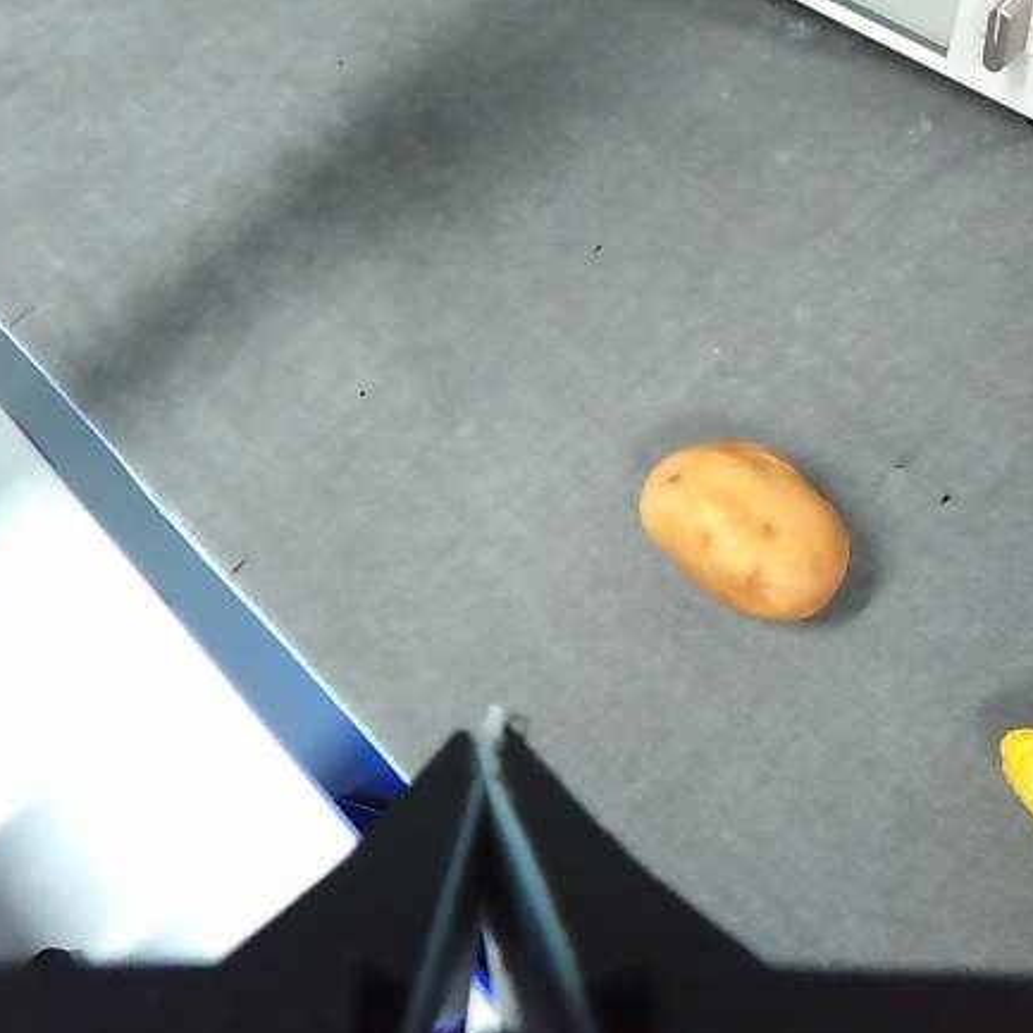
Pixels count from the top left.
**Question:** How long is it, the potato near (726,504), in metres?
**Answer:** 0.087

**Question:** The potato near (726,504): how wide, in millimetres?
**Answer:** 60

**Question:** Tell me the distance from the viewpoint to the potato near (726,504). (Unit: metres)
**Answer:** 0.431

